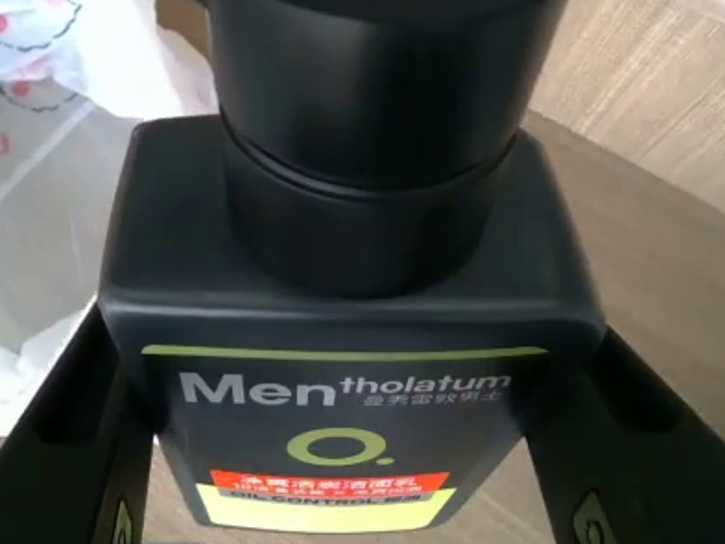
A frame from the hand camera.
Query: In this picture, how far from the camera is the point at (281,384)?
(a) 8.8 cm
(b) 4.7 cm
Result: a
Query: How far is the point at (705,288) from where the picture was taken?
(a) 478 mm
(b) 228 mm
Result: a
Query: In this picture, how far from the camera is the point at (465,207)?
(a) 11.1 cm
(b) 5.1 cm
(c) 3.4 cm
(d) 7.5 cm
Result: d
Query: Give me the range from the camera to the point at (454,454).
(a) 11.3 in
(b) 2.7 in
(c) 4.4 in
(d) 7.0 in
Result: c
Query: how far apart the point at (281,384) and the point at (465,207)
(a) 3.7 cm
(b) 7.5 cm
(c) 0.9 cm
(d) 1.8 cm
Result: a
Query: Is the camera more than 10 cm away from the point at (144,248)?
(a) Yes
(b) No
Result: b
